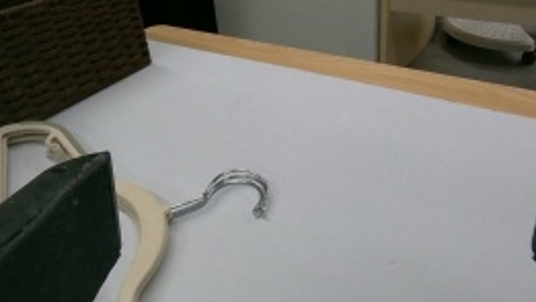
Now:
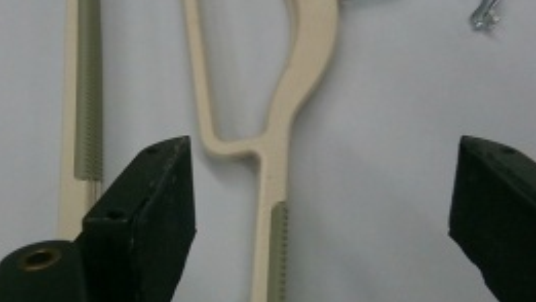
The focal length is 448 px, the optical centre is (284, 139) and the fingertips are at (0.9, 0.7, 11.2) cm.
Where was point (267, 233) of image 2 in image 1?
out of view
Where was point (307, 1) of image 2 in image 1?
[145, 221]
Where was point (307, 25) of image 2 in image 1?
[145, 235]
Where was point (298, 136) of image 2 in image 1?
out of view
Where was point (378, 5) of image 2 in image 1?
[195, 216]
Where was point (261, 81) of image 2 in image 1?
[117, 274]
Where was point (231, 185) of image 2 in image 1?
out of view
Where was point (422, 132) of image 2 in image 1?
[229, 285]
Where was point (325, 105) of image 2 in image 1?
[162, 282]
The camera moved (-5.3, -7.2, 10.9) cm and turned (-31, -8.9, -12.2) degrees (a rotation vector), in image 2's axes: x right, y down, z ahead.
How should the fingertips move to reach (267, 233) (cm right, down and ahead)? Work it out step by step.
Same point in image 1: out of view, so can't triangulate
Depth ≈ 17.0 cm
Right of the camera = (x − centre x) × depth / focal length = (267 − 284) × 17.0 / 448 = -0.6 cm
Down from the camera = (y − centre y) × depth / focal length = (233 − 139) × 17.0 / 448 = 3.6 cm
Offset = (right, down, depth) − fingertips = (-0.6, 3.6, 17.0) − (0.9, 0.7, 11.2) = (-1.5, 2.9, 5.8) cm
Would closing now pinch that exact spot? no
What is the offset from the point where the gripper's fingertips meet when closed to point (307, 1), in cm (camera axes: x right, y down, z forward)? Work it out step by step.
Same point in image 1: (145, 221)
Lens distortion: small
Corrected for the turn = (145, 221) rotated by (31, 8.9, 12.2) degrees = (225, -52)
Shift in x = 225 − 307 = -82 px
Pixels from centre = 225 − 284 = -59 px
Depth = (focal length × move right − pixels from centre × move ahead) / shift = (448 × (-5.3) − (-59) × 10.9) / (-82) = (-2374.4 − (-643.1)) / (-82) = -1731.3 / (-82) = 21.1 cm
Right of the camera = (x − centre x) × depth / focal length = (307 − 284) × 21.1 / 448 = 1.1 cm
Down from the camera = (y − centre y) × depth / focal length = (1 − 139) × 21.1 / 448 = -6.5 cm
Offset = (right, down, depth) − fingertips = (1.1, -6.5, 21.1) − (0.9, 0.7, 11.2) = (0.2, -7.2, 9.9) cm
Would closing now pinch that exact spot? no
